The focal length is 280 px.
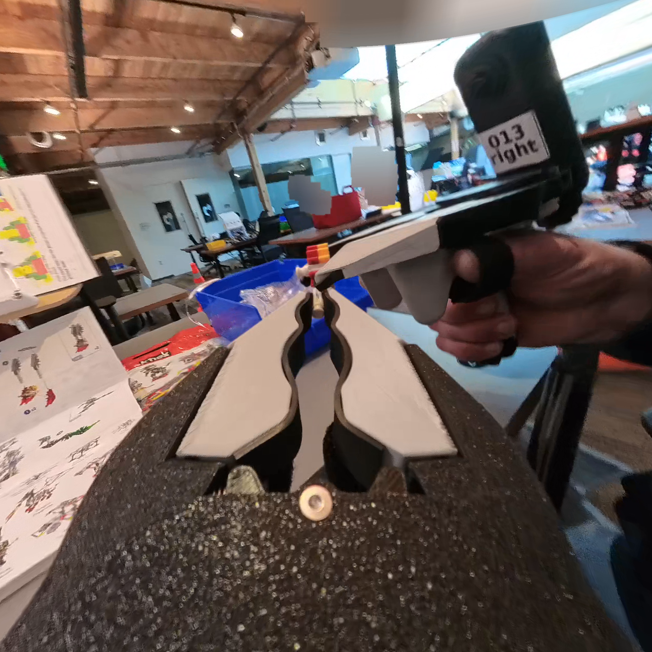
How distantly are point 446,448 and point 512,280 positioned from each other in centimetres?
14.9

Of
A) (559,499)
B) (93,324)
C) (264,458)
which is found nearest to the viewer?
(264,458)

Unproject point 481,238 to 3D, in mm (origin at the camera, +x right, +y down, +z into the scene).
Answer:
(83, -47, 151)

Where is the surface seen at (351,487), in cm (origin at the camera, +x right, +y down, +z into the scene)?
(1.8, 11.3, 20.0)

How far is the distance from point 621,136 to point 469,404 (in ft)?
8.625

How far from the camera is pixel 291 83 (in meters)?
4.863

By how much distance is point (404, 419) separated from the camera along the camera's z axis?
7.1 centimetres

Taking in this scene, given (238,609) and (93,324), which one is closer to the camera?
(238,609)

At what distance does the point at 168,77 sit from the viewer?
4638mm

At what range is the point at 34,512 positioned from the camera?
24.4 cm

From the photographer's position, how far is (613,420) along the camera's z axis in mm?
1090

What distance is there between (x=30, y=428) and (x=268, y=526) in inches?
20.97

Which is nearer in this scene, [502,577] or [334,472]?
[502,577]

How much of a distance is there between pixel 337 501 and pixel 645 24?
6.721 metres

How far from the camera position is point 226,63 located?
411.1 cm

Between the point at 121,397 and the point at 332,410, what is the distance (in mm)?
297

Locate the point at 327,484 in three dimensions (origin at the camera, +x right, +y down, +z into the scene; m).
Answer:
(0.001, 0.115, 0.209)

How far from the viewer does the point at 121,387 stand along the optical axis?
407mm

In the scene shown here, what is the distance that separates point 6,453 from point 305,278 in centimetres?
47.1

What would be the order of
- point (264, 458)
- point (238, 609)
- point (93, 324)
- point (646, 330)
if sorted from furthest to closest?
point (93, 324), point (646, 330), point (264, 458), point (238, 609)

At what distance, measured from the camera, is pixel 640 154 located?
213.6cm

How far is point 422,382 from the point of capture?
0.082m

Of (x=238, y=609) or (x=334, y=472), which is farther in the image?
(x=334, y=472)
